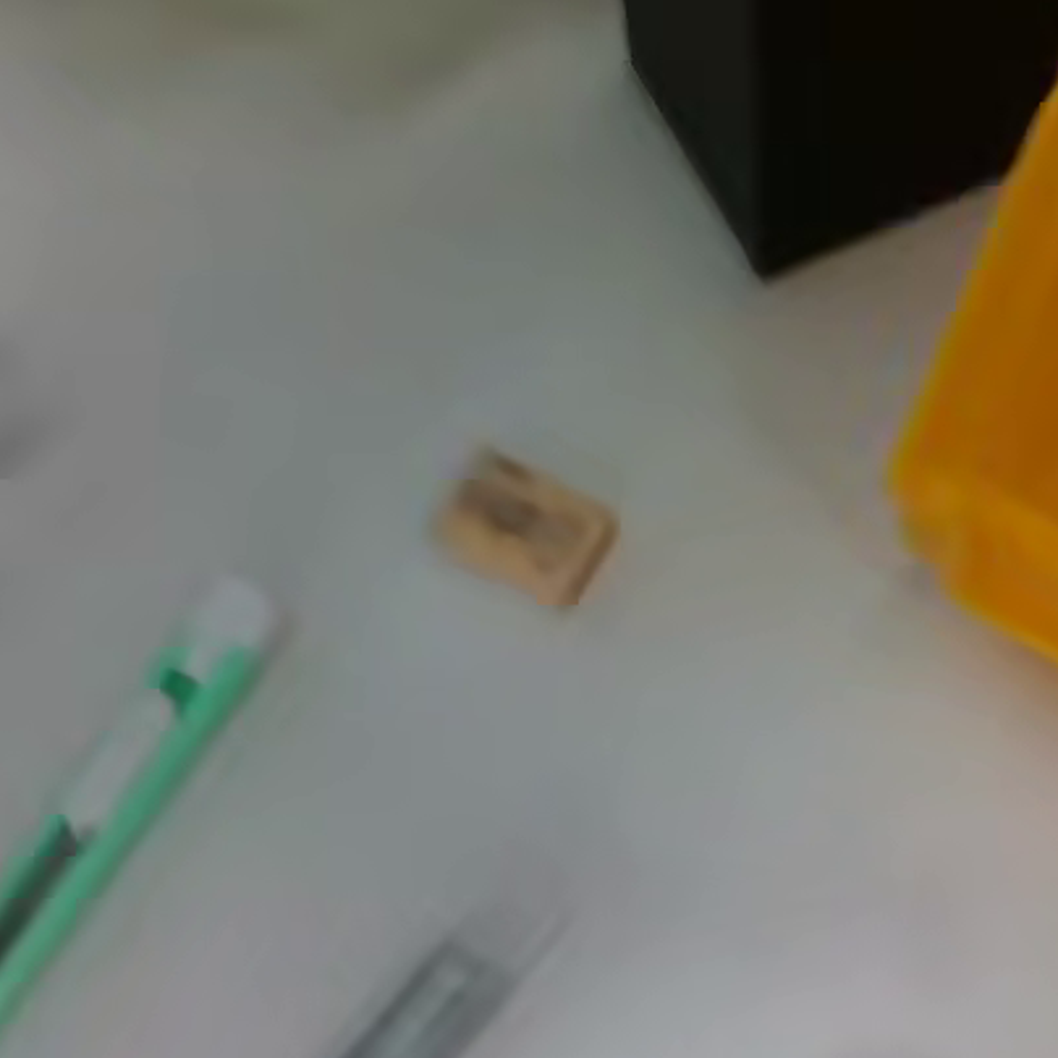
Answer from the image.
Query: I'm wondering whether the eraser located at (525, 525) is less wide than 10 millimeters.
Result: Nope.
